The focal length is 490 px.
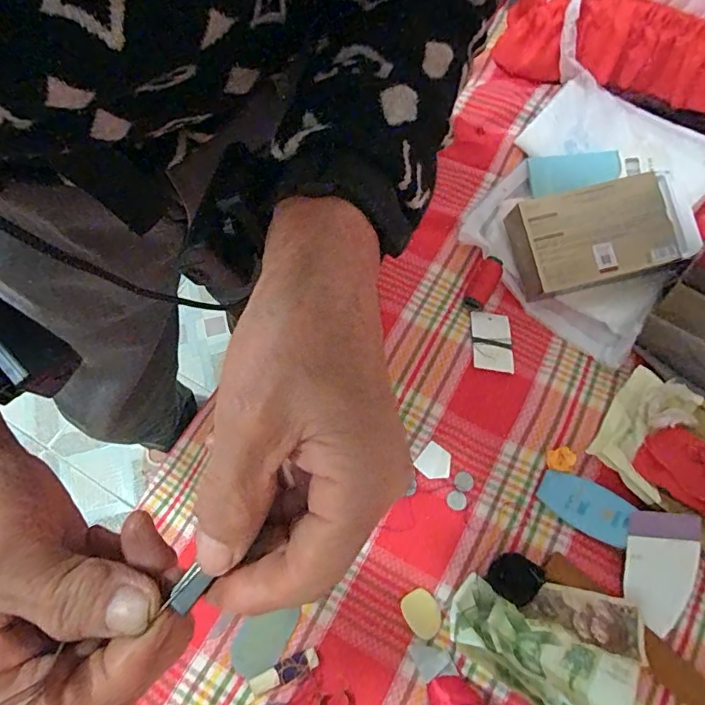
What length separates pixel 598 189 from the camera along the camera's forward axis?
53.9 centimetres

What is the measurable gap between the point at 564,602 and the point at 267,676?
264 mm

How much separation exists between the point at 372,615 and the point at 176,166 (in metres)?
0.391

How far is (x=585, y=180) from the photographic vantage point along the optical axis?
0.588m

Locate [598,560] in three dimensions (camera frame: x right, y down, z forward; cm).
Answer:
(22.4, 19.1, 45.7)

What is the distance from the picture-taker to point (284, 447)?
162 mm

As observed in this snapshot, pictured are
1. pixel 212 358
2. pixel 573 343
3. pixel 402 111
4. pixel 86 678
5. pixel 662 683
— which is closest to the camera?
pixel 86 678

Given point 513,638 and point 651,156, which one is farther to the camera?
point 651,156

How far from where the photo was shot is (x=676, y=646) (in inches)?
17.03

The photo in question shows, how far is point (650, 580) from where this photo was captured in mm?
453

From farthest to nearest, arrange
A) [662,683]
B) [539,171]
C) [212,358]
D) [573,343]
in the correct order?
[212,358]
[539,171]
[573,343]
[662,683]

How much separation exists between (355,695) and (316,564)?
325 millimetres

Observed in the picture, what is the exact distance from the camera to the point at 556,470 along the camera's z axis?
483 millimetres

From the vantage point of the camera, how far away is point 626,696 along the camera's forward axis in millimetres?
413

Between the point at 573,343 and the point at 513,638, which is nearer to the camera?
the point at 513,638

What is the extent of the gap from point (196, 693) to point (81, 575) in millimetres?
299

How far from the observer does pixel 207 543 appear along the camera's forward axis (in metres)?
0.168

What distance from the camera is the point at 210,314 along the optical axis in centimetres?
125.4

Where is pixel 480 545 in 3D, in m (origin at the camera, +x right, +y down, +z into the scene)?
(0.114, 0.174, 0.445)

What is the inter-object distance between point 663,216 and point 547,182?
0.126 metres

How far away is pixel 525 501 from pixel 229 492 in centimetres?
38.3

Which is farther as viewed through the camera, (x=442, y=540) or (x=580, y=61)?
(x=580, y=61)

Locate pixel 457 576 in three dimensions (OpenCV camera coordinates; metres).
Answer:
(0.092, 0.199, 0.437)
